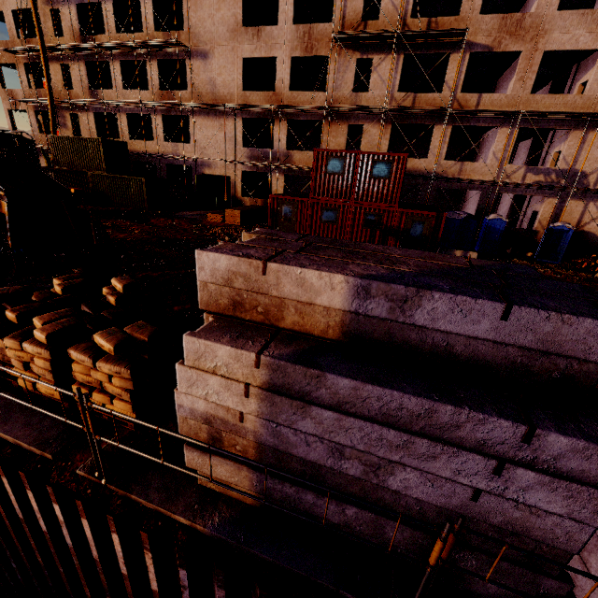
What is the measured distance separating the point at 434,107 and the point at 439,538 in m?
24.7

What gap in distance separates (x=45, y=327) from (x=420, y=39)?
25526 millimetres

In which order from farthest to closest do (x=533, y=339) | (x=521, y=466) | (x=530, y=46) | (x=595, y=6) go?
(x=595, y=6), (x=530, y=46), (x=533, y=339), (x=521, y=466)

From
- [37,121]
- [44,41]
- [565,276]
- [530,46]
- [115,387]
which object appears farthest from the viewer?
[37,121]

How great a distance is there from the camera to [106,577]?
4.34 meters

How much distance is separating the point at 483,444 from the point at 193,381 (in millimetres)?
2828

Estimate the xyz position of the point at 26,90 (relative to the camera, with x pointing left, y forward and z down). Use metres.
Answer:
(27.64, 30.34, -21.19)

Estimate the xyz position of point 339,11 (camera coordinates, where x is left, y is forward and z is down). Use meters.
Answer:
(-2.74, 20.17, -19.38)

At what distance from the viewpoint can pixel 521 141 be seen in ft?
91.4

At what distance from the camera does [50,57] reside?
2820 cm

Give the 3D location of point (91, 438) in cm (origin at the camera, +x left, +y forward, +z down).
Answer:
(258, 372, 174)

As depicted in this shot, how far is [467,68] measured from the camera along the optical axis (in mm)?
22812

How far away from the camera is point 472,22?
18.3 meters

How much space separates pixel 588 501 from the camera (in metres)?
2.34

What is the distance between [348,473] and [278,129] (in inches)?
1016

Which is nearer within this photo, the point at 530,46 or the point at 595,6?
the point at 530,46

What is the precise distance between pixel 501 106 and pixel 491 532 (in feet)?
80.9

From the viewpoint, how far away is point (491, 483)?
2.55 meters

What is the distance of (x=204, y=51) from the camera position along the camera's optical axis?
77.9 ft

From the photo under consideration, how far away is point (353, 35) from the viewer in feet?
62.2

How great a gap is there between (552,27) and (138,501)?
92.6ft

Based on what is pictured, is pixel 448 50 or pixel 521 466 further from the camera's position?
pixel 448 50

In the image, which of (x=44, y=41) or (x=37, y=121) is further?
(x=37, y=121)
